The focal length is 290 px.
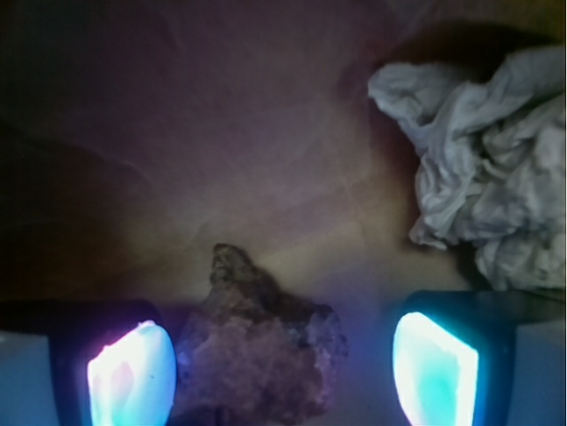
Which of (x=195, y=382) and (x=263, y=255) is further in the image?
(x=263, y=255)

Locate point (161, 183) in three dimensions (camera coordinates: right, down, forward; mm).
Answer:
(-25, -8, 67)

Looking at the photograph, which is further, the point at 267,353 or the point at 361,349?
the point at 361,349

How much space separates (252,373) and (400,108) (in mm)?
60

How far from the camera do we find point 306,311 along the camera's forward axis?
61 millimetres

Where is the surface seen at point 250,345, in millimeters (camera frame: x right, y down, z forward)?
(-3, 23, 53)

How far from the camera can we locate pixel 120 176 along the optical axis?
61 mm

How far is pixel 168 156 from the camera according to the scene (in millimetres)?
62

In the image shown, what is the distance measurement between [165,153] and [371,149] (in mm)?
51

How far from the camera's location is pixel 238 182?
0.239 ft

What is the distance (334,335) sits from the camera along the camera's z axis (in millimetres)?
62

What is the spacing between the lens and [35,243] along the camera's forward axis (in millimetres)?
65

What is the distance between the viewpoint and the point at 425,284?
2.91 inches

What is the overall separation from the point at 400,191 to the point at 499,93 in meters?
0.034

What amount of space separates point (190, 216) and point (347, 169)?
0.043 meters

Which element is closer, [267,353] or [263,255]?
[267,353]

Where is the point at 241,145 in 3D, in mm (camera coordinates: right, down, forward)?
(-6, -16, 66)

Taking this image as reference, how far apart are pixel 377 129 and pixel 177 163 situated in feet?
0.160

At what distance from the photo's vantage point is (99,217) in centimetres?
6.7

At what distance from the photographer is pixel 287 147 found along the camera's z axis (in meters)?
0.070
